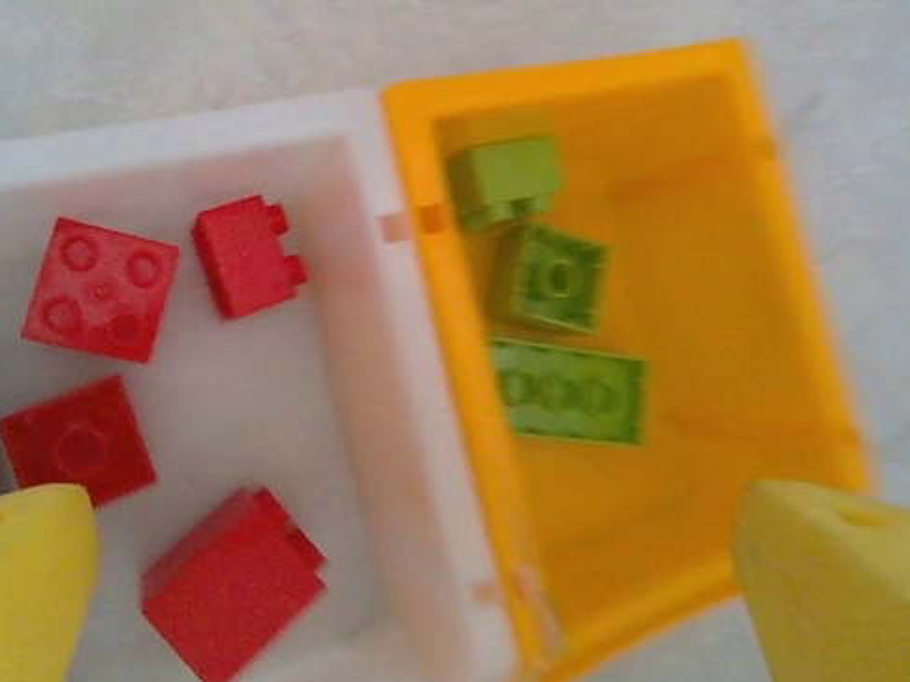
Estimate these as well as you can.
(1) Quick check: does the white bin near [361, 410] need to move right to match the stationary gripper's horizontal position?
Solution: yes
(2) Will a move to the left bring the gripper farther from the orange bin near [798, 333]?
Solution: yes
